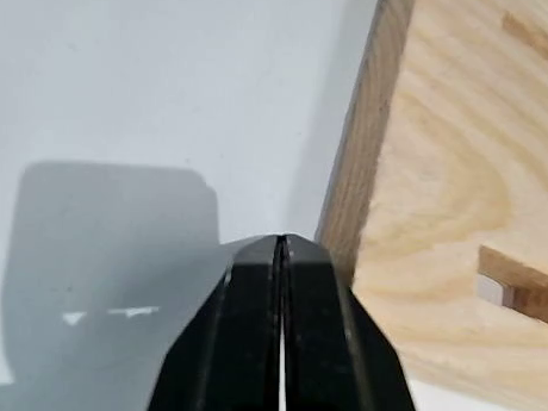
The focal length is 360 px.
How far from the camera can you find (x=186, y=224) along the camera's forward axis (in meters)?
0.107

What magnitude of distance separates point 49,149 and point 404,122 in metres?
0.101

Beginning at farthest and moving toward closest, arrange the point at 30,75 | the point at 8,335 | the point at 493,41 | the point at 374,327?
1. the point at 493,41
2. the point at 30,75
3. the point at 8,335
4. the point at 374,327

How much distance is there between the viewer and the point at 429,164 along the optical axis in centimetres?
10.5

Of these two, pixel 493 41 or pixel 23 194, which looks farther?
pixel 493 41

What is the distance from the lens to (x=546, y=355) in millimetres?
96

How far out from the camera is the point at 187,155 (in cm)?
11.3

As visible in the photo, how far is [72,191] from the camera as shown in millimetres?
101

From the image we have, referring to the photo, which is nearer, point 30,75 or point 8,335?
point 8,335

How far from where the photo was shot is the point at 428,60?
12.1cm

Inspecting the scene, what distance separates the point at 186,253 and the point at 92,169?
1.38 inches

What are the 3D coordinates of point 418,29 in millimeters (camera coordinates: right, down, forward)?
(49, -60, 125)

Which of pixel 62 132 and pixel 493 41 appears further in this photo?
pixel 493 41

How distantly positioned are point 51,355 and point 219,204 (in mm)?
58

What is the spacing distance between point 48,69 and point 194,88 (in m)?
0.041

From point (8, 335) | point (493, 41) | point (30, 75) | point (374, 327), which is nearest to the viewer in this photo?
point (374, 327)

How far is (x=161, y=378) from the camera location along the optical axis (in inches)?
2.33

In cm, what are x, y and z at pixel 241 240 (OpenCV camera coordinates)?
(-1.0, 1.1, 11.0)

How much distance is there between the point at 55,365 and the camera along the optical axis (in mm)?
87

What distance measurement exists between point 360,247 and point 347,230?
0.033ft

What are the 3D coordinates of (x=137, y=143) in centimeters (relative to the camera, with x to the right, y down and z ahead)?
(-4.1, -1.8, 11.0)

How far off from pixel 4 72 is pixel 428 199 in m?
0.124

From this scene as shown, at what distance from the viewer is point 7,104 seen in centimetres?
10.2
